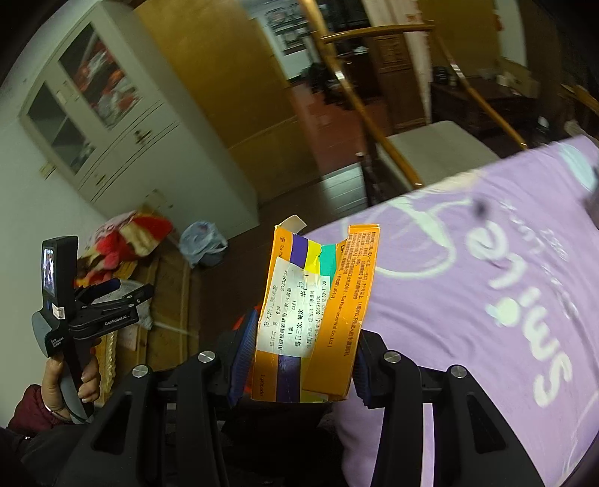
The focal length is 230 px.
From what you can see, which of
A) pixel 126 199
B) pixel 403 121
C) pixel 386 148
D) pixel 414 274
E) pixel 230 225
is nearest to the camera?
pixel 414 274

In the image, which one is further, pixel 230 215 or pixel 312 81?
pixel 312 81

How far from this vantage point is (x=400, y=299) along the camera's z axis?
0.700ft

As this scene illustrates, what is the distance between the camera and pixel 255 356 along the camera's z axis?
0.331 feet

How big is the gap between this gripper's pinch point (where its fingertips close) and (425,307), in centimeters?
14.5

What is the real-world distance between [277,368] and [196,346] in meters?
1.21

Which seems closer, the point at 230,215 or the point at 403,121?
the point at 403,121

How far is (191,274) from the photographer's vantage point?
4.285 feet

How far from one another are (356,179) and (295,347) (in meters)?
1.51

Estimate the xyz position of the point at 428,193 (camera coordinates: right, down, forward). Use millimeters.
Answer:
(174, -84, 271)

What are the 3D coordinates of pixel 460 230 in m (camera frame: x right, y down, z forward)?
(0.194, -0.031, 0.231)

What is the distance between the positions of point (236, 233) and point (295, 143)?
73.7 cm

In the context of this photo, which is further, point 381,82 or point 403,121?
point 403,121

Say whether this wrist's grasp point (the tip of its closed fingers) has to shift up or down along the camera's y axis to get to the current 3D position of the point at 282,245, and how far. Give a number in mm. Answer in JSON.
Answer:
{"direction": "up", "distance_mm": 42}

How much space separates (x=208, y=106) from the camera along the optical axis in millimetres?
1101

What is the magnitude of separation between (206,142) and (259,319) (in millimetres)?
1236

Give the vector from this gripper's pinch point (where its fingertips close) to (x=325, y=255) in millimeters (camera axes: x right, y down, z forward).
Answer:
(13, -37, 4)

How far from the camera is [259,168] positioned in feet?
5.01

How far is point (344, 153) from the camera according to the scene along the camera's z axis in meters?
1.90

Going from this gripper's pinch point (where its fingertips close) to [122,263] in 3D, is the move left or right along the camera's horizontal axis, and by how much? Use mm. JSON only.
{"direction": "left", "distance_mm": 792}

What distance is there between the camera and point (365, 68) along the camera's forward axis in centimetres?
219.8

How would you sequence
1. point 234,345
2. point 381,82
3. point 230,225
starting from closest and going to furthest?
point 234,345 < point 381,82 < point 230,225

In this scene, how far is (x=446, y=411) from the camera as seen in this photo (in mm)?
51

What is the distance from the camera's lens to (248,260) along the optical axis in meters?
1.34

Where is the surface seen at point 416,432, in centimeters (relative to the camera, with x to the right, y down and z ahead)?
(3.0, 4.7, 4.1)

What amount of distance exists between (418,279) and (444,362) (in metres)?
0.09

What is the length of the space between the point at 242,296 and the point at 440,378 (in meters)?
1.21
